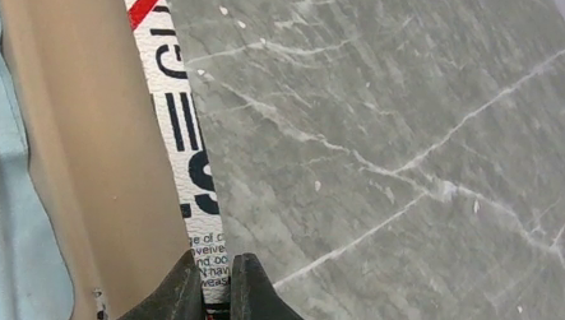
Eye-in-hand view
pixel <45, 160> z-depth (cm): 17.1
pixel <195, 143> depth from viewpoint (cm): 12.7
nearest pick (pixel <273, 26>, pixel <116, 305>): pixel <116, 305>
pixel <370, 144> observed depth (cm): 30.6
pixel <13, 101> distance to camera (cm): 16.9
